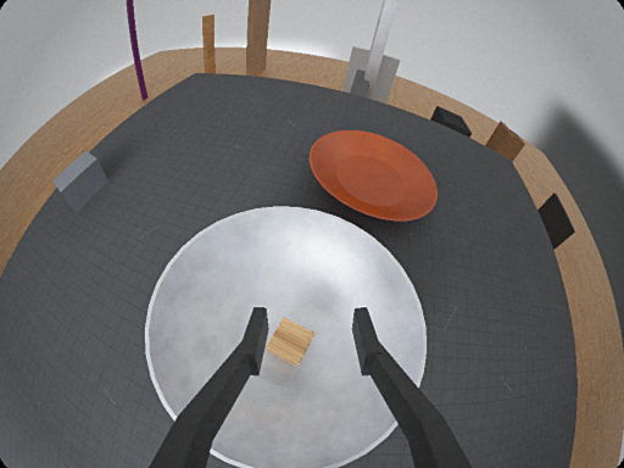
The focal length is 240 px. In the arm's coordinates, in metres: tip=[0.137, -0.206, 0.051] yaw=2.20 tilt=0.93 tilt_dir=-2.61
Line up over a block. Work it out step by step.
Block: pixel (290, 341)
Spot straight below the gripper: (304, 329)
Offset right in the picture ≈ -0.011 m
Offset up in the picture ≈ -0.010 m
Picture right, in the arm's axes = (cos(yaw), sin(yaw)) = (cos(2.20), sin(2.20)) = (-0.589, 0.808)
Picture up, in the arm's axes = (-sin(yaw), cos(yaw)) = (-0.808, -0.589)
Move = offset right · picture right + offset up · picture up = -0.011 · (-0.589, 0.808) + (-0.010) · (-0.808, -0.589) = (0.015, -0.003) m
Goal = tip + move = (0.137, -0.206) + (0.015, -0.003) = (0.152, -0.209) m
Length of the move = √(0.015² + (-0.003)²) = 0.015 m
Lined up before moving (within 0.02 m)? 0.015 < 0.02, so yes
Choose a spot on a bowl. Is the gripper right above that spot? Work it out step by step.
Bowl: pixel (307, 290)
Spot straight below the gripper: (304, 329)
Offset right in the picture ≈ 0.004 m
Offset up in the picture ≈ 0.040 m
Picture right, in the arm's axes = (cos(yaw), sin(yaw)) = (cos(2.20), sin(2.20)) = (-0.589, 0.808)
Picture up, in the arm's axes = (-sin(yaw), cos(yaw)) = (-0.808, -0.589)
Move = offset right · picture right + offset up · picture up = 0.004 · (-0.589, 0.808) + 0.040 · (-0.808, -0.589) = (-0.035, -0.020) m
Goal = tip + move = (0.137, -0.206) + (-0.035, -0.020) = (0.102, -0.226) m
Length of the move = √((-0.035)² + (-0.020)²) = 0.040 m
Lined up (within 0.02 m)? 0.040 ≥ 0.02, so no
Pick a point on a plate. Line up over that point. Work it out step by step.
Plate: pixel (373, 174)
Spot straight below the gripper: (304, 329)
Offset right in the picture ≈ 0.092 m
Offset up in the picture ≈ 0.209 m
Picture right, in the arm's axes = (cos(yaw), sin(yaw)) = (cos(2.20), sin(2.20)) = (-0.589, 0.808)
Picture up, in the arm's axes = (-sin(yaw), cos(yaw)) = (-0.808, -0.589)
Move = offset right · picture right + offset up · picture up = 0.092 · (-0.589, 0.808) + 0.209 · (-0.808, -0.589) = (-0.223, -0.049) m
Goal = tip + move = (0.137, -0.206) + (-0.223, -0.049) = (-0.086, -0.255) m
Length of the move = √((-0.223)² + (-0.049)²) = 0.228 m
Lined up before moving (within 0.02 m)? 0.228 ≥ 0.02, so no
